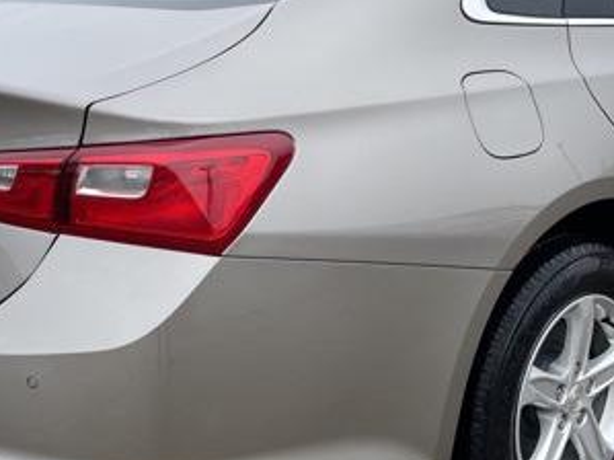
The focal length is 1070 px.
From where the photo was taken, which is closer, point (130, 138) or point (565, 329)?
point (130, 138)

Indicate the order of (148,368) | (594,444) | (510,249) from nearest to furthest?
1. (148,368)
2. (510,249)
3. (594,444)

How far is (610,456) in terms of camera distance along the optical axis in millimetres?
2558

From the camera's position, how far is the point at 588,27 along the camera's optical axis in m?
2.41

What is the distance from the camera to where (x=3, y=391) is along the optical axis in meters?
1.86

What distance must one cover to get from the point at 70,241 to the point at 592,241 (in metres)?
1.21

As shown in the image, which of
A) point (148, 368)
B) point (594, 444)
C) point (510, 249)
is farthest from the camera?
point (594, 444)

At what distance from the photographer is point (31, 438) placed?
6.10 feet

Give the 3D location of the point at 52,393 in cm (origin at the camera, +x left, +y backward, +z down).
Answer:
(42, -182, 27)

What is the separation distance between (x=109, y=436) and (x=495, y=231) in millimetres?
811

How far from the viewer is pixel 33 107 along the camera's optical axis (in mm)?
1885

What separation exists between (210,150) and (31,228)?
34 centimetres

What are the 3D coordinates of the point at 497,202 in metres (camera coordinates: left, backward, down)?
(-0.37, -2.07, -0.05)

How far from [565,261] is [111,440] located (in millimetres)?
1040

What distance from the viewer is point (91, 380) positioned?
5.89 ft

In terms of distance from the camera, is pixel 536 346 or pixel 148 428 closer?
pixel 148 428

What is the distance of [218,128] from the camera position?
5.99 ft

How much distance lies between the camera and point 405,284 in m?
1.95

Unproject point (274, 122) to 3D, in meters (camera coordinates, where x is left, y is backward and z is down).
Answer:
(0.06, -1.86, -0.19)

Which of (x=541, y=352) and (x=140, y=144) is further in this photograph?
(x=541, y=352)

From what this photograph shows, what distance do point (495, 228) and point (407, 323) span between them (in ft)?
0.88

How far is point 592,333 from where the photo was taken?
2.48m

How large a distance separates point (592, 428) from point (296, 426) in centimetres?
91
